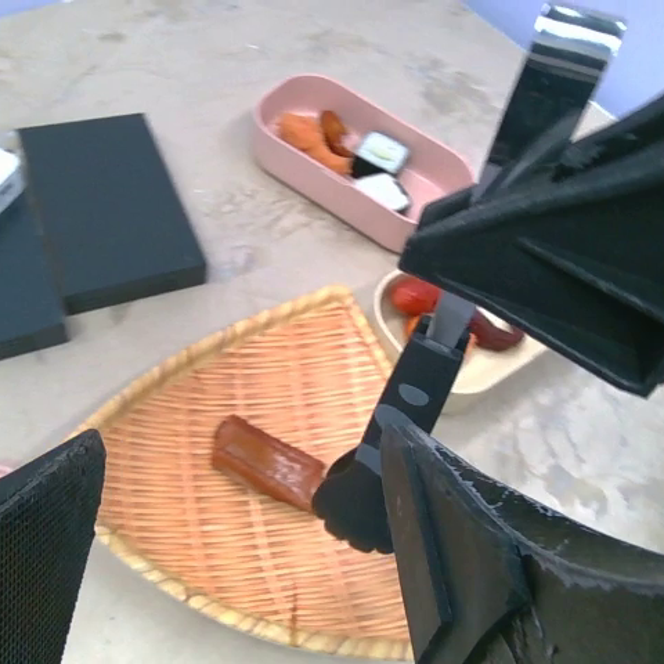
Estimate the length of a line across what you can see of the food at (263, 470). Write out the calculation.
Actual span ≈ 3.3 cm
Endpoints: (254, 488), (280, 440)
Span in pixels = sqrt((280 - 254)^2 + (488 - 440)^2) = 55 px
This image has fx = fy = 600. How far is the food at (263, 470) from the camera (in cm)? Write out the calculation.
Depth = focal length * actual span / span in pixels = 600 * 3.3 / 55 = 36.0 cm
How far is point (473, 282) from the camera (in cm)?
18.1
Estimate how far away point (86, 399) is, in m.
0.378
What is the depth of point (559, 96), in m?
0.156
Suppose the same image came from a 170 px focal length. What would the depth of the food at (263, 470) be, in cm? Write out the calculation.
Depth = focal length * actual span / span in pixels = 170 * 3.3 / 55 = 10.2 cm
